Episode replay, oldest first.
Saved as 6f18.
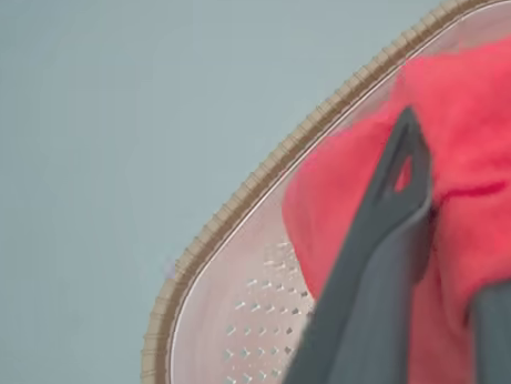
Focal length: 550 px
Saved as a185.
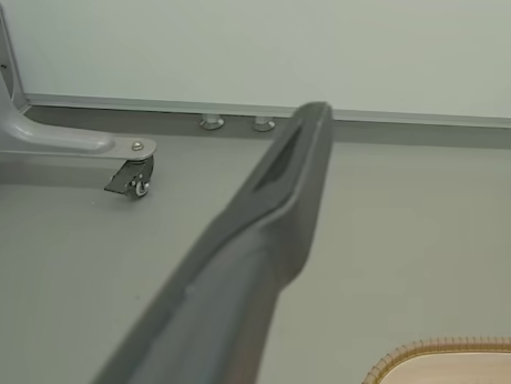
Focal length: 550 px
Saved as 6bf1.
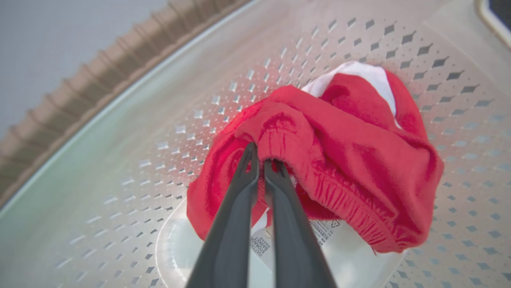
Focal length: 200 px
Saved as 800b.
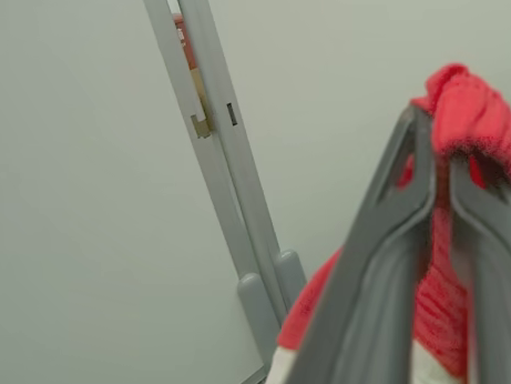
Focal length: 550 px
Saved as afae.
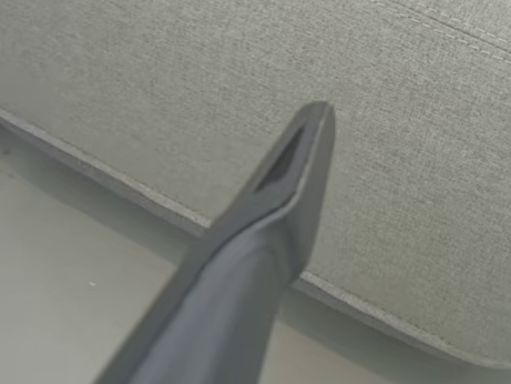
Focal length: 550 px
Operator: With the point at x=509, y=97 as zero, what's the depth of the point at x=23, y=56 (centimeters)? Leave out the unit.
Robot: 17.0
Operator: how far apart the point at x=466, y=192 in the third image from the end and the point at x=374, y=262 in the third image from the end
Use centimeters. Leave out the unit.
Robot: 10.9
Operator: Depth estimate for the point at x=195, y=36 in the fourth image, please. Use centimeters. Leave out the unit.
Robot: 79.9
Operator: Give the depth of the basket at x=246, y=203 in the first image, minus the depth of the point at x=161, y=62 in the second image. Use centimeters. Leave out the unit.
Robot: -60.2
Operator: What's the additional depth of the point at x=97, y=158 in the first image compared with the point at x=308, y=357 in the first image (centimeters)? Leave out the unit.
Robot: 45.7
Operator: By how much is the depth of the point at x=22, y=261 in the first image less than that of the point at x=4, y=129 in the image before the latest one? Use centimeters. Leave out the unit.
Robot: 18.0
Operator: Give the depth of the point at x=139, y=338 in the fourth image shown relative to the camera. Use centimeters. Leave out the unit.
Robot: 84.0
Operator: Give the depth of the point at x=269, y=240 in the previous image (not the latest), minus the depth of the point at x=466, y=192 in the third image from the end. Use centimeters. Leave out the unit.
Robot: 75.9
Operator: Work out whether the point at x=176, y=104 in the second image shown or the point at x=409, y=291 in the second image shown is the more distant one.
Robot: point at x=176, y=104 in the second image shown
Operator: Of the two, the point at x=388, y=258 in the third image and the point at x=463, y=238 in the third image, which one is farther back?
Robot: point at x=388, y=258 in the third image
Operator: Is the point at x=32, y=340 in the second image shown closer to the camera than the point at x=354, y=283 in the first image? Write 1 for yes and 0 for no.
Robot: 0
